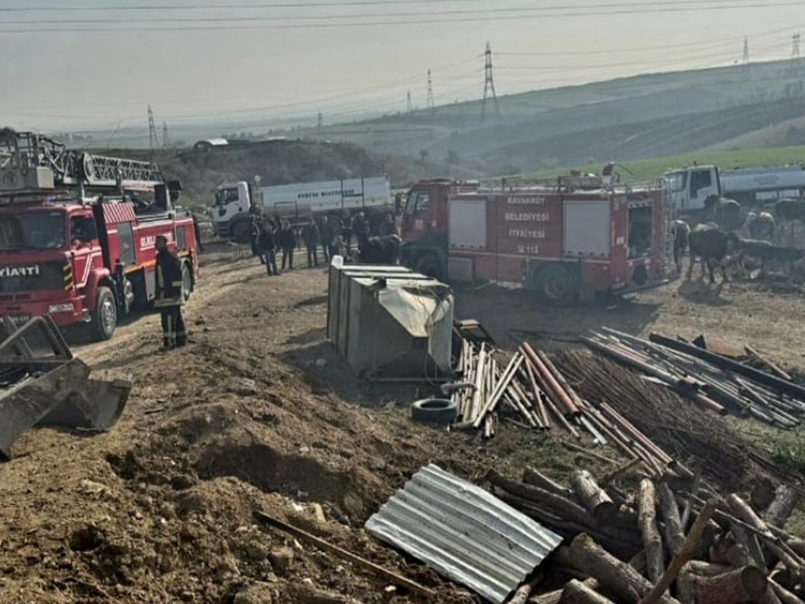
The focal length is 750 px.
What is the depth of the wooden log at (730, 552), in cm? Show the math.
Endpoints: (710, 552), (757, 564)
True size ≈ 38.5 cm
Size in pixels = √((757 − 710)² + (564 − 552)²) = 49 px
Depth = focal length × true size / size in pixels = 750 × 38.5 / 49 = 589.3 cm
